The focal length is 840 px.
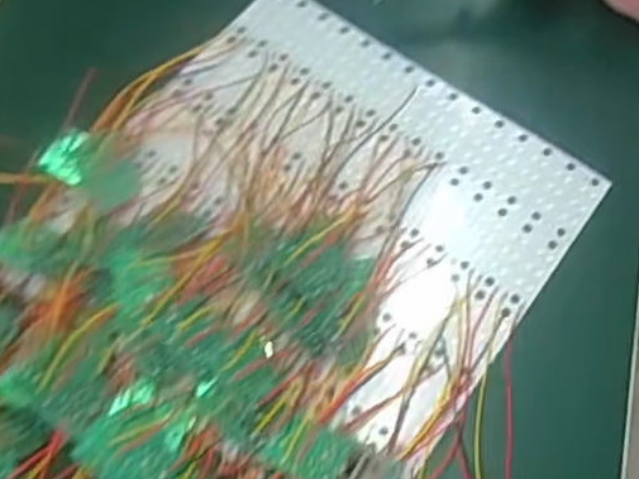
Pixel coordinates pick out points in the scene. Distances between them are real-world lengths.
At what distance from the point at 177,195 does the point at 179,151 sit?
0.095ft

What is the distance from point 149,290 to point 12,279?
0.261ft

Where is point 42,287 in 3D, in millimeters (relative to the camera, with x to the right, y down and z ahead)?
(-134, 22, 452)

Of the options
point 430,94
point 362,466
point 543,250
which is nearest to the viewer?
point 362,466

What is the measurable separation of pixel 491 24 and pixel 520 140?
114 millimetres

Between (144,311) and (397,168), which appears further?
(397,168)

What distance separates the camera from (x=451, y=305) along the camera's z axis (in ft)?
1.394

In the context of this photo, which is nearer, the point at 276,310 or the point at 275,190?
the point at 276,310

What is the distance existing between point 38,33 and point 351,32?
0.336 meters

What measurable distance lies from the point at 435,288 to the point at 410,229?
0.117ft

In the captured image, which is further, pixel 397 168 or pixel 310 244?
pixel 397 168

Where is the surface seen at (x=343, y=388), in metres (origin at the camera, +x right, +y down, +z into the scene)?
(0.013, 0.072, 0.417)

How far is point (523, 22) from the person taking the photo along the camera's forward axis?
526 mm

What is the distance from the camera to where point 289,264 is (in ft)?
1.345

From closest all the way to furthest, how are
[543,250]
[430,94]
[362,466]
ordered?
[362,466] → [543,250] → [430,94]

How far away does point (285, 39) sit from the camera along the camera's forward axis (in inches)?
19.72

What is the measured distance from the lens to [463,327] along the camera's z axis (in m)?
0.419

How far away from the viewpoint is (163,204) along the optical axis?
459mm

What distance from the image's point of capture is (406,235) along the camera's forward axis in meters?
0.444

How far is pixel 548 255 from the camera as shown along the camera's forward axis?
1.419 feet

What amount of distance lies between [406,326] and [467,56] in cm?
20.3

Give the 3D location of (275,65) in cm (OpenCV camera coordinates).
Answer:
(-2.5, -10.3, 49.5)

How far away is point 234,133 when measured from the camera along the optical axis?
1.573 ft
